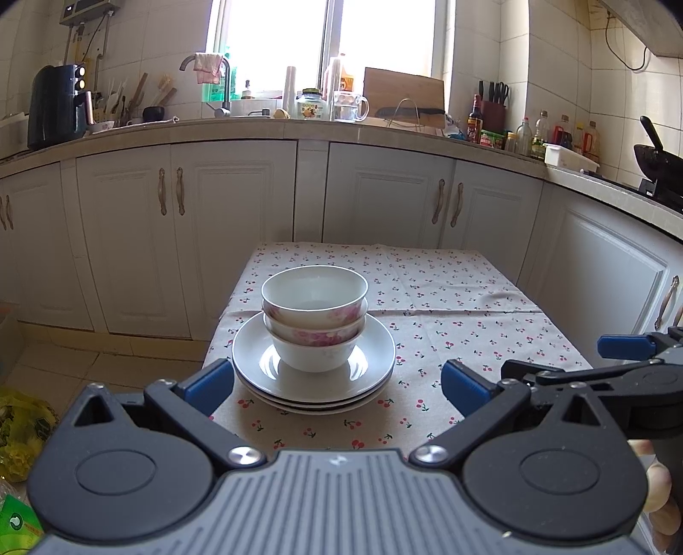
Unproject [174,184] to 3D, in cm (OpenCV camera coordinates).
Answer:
(-47.7, -29.7, 80.2)

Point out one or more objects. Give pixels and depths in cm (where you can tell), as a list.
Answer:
- yellow-green bag (21, 427)
- cherry-print table (448, 308): 52.0 cm

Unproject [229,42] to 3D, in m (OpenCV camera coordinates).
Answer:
(-0.494, -1.110, 1.064)

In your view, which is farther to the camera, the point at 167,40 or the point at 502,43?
the point at 502,43

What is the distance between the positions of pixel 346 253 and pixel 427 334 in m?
0.308

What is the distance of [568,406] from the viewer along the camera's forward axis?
64 mm

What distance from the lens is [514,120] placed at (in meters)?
1.086

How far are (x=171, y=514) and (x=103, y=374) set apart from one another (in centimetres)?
130.8

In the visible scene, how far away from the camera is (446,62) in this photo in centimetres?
114.7

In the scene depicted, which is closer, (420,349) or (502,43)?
(420,349)

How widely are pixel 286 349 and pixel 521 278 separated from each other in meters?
1.072

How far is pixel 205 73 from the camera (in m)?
0.900

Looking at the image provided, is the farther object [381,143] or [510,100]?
[510,100]

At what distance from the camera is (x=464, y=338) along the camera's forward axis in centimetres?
44.1

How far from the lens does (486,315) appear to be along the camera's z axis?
19.73 inches

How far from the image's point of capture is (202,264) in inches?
36.69

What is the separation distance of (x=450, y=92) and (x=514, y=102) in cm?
29.5

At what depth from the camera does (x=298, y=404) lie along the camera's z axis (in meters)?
0.271
